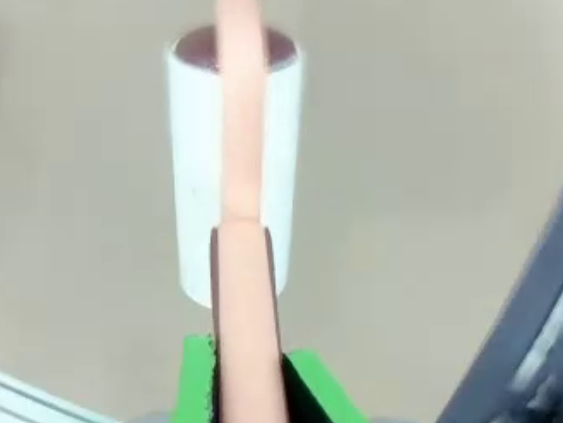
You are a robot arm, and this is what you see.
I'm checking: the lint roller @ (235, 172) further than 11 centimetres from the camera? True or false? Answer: True
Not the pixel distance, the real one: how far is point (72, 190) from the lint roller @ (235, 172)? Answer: It's about 32.0 centimetres.
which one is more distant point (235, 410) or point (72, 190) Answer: That's point (72, 190).
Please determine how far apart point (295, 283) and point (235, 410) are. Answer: Estimated: 38.9 centimetres.
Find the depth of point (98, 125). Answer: It's about 45.3 centimetres away.
